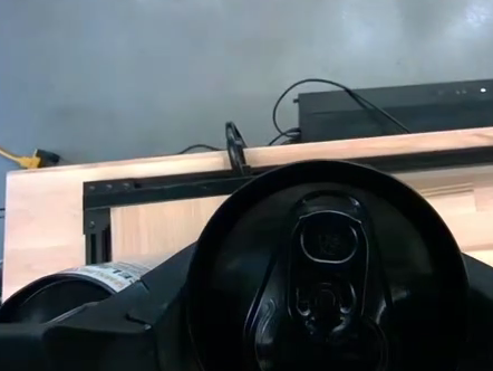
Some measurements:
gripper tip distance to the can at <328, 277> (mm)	38
